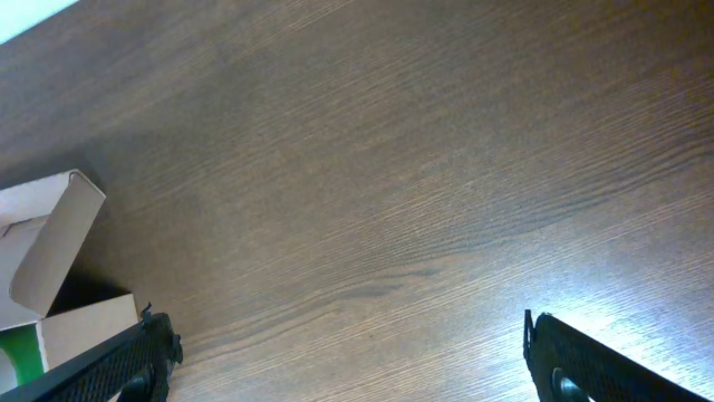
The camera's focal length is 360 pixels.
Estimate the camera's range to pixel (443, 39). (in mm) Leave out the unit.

348

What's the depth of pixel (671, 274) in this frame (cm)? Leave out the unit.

31.5

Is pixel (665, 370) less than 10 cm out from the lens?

no

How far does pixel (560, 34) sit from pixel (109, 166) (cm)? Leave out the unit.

47.6

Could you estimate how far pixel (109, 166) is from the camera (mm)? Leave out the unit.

390

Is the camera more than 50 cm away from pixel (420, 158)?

no

